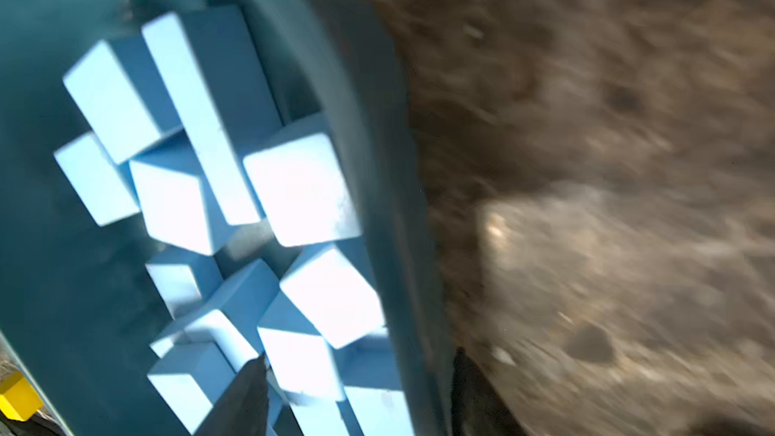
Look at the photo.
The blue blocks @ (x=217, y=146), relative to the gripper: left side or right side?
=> Left.
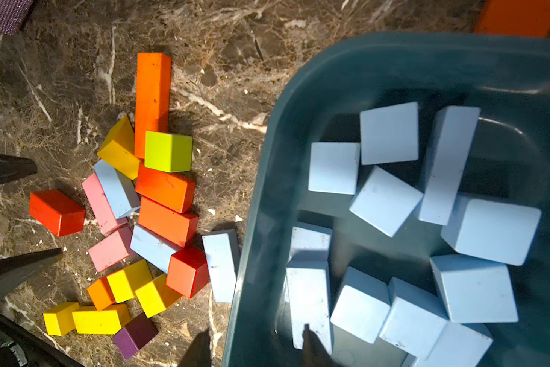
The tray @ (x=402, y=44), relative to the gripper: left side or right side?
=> Right.
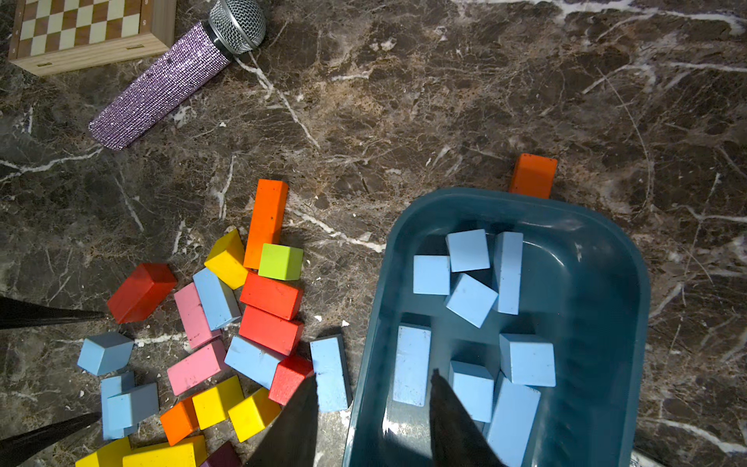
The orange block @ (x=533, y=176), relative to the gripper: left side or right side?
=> Right.
